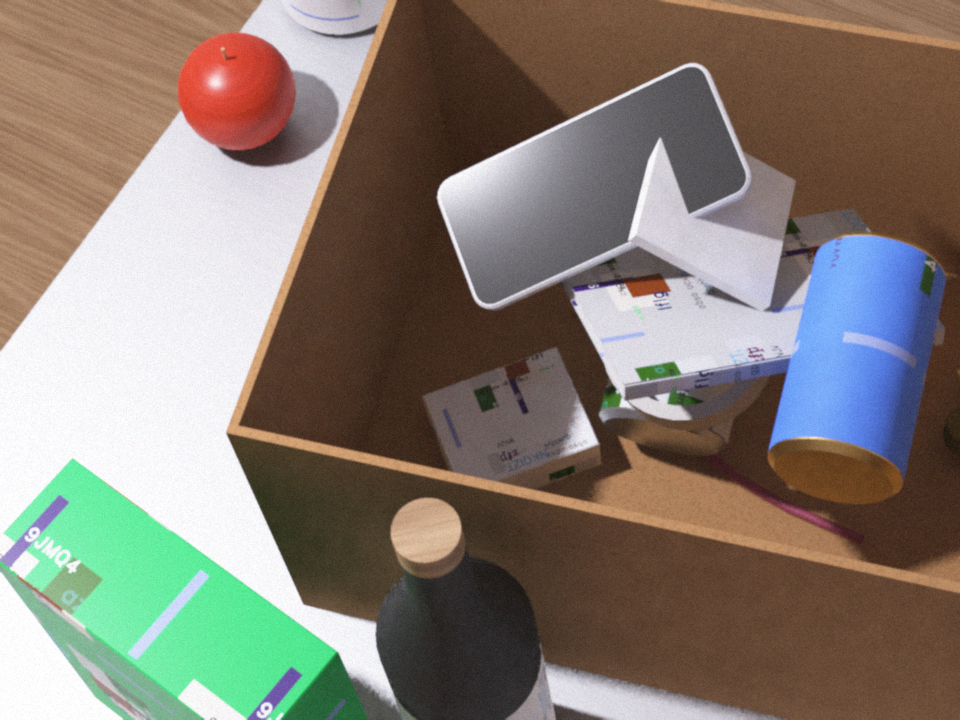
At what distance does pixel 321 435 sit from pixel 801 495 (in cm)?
27.7

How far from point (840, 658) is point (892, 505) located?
0.172 m

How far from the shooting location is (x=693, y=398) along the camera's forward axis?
1.168 metres

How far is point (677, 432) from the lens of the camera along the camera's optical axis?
117.7 centimetres

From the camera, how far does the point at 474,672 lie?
969mm

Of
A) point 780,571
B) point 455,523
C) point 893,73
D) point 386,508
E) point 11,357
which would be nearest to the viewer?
point 455,523

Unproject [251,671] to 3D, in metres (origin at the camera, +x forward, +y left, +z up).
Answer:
(0.976, 0.105, -0.143)

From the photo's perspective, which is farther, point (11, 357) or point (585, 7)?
point (11, 357)

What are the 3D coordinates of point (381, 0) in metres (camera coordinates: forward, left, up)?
(1.387, 0.064, 0.235)

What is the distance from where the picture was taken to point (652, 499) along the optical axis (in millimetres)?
1222

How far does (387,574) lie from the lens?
113.2cm

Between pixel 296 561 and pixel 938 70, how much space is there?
43.0cm

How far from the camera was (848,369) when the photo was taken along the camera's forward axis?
39.97 inches

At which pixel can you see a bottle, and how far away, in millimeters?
(457, 628), 950 millimeters

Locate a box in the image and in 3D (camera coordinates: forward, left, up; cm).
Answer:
(515, 424), at (122.2, -2.0, -3.7)

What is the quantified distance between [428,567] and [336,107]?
551 mm

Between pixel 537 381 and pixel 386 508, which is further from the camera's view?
pixel 537 381

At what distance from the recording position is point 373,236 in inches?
46.70

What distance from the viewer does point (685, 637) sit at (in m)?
1.090
